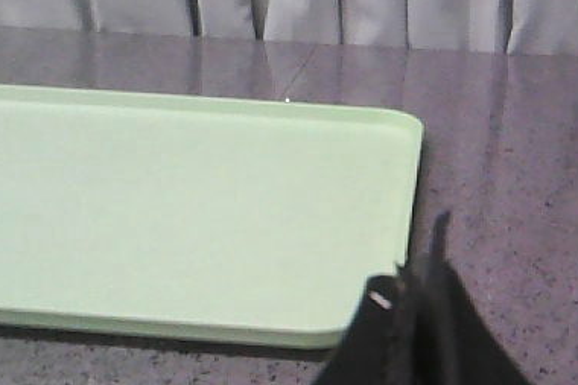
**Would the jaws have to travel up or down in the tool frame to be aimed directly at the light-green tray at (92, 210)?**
It's down in the gripper's frame.

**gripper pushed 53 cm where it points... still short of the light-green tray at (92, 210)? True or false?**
false

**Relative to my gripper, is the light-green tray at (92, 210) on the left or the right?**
Should be left.

